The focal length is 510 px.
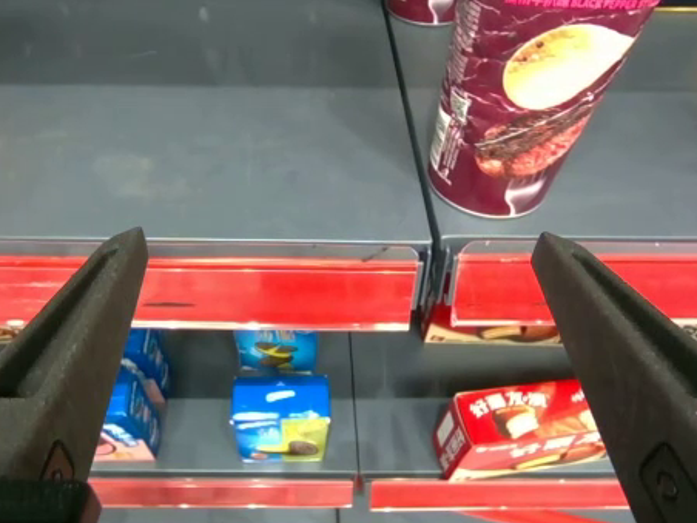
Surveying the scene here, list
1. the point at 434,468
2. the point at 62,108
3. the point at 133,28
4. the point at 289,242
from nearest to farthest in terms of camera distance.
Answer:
the point at 289,242 < the point at 62,108 < the point at 133,28 < the point at 434,468

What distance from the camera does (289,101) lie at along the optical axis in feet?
1.040

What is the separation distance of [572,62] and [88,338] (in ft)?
0.660

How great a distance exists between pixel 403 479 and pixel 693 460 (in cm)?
54.5

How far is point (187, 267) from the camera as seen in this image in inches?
9.26

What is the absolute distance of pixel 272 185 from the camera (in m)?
0.268

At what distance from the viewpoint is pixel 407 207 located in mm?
268

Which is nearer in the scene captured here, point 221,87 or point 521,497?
point 221,87

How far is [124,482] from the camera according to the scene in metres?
0.539

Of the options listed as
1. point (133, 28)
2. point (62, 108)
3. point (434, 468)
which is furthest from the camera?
point (434, 468)

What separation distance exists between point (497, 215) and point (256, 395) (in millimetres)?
317

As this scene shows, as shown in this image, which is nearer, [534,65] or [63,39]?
[534,65]

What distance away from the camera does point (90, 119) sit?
0.293m

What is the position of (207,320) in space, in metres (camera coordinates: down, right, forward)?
(0.030, -0.072, 0.249)

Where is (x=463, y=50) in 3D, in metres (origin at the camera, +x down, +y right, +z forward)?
(-0.088, 0.047, 0.214)

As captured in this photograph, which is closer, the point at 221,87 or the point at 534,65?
the point at 534,65

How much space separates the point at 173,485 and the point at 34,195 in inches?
16.27

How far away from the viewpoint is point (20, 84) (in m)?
0.311

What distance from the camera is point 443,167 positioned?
0.858 feet

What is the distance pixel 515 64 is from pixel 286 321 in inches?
6.13

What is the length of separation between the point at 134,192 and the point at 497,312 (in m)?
0.202

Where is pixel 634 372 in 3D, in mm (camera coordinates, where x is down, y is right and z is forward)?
(19, 49, 91)

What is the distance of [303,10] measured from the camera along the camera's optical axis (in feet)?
1.287
